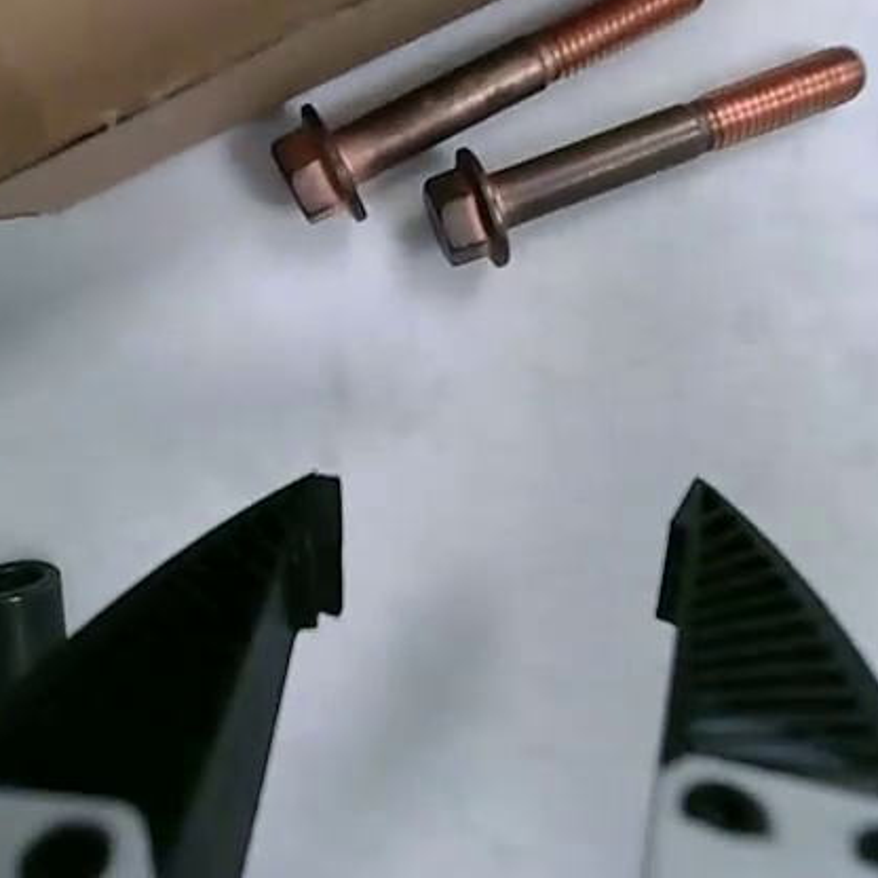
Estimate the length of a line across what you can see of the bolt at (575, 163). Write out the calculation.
Physical size: about 5.9 cm
Edge pixels: (435, 230), (776, 68)
Size in pixels = sqrt((776 - 435)^2 + (230 - 68)^2) = 378 px
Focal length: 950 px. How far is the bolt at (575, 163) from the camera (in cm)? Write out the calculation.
Distance = focal length * physical size / size in pixels = 950 * 5.9 / 378 = 14.8 cm
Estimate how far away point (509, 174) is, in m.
0.150
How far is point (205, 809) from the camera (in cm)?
8.1
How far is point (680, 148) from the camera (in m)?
0.150
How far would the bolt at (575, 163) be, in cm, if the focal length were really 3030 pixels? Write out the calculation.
Distance = focal length * physical size / size in pixels = 3030 * 5.9 / 378 = 47.3 cm
